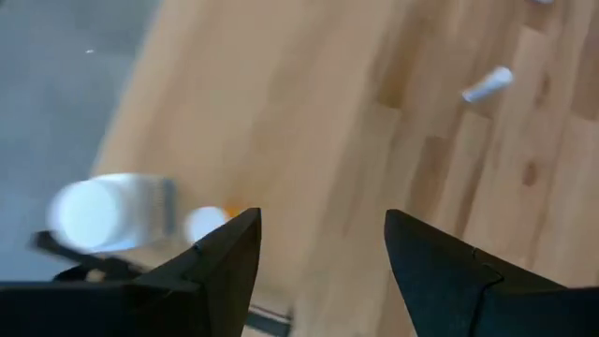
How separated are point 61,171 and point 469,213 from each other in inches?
56.20

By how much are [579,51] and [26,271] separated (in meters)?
1.74

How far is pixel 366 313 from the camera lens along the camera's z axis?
0.40 m

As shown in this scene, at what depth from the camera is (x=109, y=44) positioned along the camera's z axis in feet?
4.06

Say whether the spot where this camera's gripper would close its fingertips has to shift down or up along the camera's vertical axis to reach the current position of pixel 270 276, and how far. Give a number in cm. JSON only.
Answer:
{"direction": "down", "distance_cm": 6.8}

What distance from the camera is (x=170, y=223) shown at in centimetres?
24.8

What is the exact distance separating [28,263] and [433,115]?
152.8 cm

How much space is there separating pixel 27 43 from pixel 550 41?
5.646 feet

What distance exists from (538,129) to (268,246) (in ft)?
1.35

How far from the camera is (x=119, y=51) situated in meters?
1.24

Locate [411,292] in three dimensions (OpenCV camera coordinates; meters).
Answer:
(0.032, 0.035, 0.088)

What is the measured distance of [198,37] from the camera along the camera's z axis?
0.873 feet

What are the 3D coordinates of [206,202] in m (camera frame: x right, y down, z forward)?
(-0.080, 0.026, 0.254)

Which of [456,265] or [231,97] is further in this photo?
[231,97]

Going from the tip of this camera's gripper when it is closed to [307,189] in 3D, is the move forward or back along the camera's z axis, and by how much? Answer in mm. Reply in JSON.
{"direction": "forward", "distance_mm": 148}

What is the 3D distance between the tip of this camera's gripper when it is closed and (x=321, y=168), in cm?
15.1

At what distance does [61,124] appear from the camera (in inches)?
47.63

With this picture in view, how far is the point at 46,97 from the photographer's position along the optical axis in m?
1.22

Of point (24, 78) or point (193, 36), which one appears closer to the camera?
point (193, 36)

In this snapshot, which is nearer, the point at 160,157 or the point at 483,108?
the point at 160,157

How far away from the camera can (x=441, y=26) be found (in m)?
0.43

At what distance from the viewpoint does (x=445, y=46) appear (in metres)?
0.42

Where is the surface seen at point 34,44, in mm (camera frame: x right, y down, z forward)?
(-1100, -522, 1235)

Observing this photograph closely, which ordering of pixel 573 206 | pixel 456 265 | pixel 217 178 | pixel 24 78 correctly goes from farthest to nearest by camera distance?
1. pixel 24 78
2. pixel 573 206
3. pixel 217 178
4. pixel 456 265

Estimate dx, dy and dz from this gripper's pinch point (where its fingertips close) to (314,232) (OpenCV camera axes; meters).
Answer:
(0.000, 0.032, 0.145)

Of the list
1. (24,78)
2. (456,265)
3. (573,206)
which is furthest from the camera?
(24,78)

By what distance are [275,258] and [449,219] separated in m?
0.27
